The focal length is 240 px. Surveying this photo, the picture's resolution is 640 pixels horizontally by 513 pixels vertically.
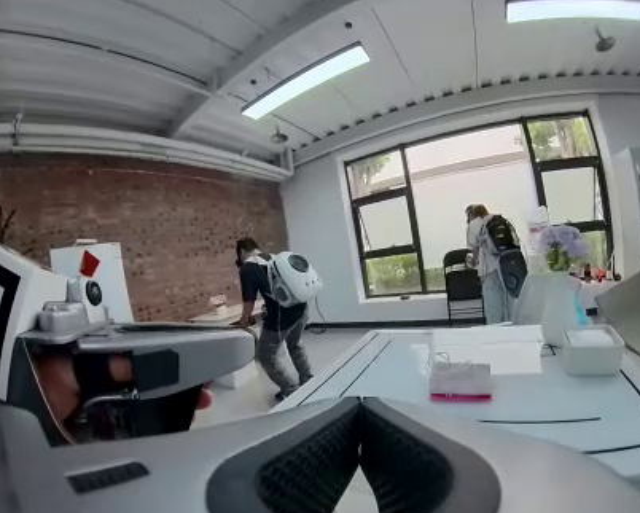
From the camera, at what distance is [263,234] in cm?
375.0

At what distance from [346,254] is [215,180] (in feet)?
6.85

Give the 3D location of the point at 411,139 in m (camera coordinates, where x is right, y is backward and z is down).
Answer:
(1.236, -3.132, -1.688)

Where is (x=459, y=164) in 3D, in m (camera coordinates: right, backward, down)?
(1.840, -2.885, -1.298)

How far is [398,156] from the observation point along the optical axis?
10.921 ft

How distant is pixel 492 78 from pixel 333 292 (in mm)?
3618

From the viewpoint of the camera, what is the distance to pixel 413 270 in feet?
10.97

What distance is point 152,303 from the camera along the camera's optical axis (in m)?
2.32

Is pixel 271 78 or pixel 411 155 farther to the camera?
pixel 411 155

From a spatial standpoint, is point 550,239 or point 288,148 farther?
point 288,148

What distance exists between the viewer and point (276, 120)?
2.87 metres

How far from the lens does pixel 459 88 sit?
2329 millimetres

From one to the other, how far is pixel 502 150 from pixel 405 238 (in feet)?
5.97

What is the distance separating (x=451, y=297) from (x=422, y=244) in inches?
36.37

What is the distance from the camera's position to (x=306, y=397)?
532 millimetres

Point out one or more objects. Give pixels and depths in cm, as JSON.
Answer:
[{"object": "packet", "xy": [460, 383], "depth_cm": 39.1}]

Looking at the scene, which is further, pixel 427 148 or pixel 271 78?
pixel 427 148

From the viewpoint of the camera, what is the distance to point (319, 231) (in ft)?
12.64
